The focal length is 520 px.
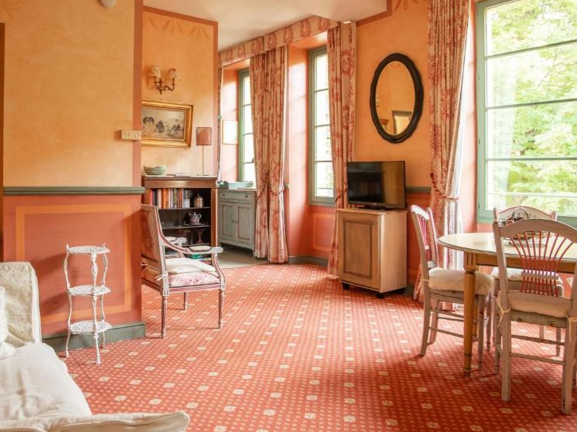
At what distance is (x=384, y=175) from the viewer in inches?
231

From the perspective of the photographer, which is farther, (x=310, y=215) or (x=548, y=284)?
(x=310, y=215)

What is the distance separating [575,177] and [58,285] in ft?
14.8

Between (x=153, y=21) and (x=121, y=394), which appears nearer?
(x=121, y=394)

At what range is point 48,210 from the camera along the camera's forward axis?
364 centimetres

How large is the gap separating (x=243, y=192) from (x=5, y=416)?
7002mm

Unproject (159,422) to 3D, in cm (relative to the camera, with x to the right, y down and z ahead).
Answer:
(-25, 40, 98)

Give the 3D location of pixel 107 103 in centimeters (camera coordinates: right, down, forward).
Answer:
(-138, -85, 386)

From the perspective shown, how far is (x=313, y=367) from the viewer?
3473mm

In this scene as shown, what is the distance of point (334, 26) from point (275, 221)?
2.79 meters

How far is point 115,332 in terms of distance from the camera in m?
3.94

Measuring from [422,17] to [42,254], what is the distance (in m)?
4.47

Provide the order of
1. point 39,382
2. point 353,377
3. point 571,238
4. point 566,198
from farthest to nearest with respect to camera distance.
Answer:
point 566,198
point 353,377
point 571,238
point 39,382

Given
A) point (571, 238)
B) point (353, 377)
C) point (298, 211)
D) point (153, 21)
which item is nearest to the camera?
point (571, 238)

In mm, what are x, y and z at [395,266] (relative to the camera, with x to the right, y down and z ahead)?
(1158, 551, 5715)

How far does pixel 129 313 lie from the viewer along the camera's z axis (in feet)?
13.3

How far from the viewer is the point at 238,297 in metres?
5.54

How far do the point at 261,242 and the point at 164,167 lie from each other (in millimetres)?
2305

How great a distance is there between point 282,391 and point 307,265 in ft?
15.6

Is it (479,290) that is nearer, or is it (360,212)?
(479,290)

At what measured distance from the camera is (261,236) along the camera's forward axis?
26.5ft

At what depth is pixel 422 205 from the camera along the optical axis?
571 cm

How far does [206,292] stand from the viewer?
5.98 meters
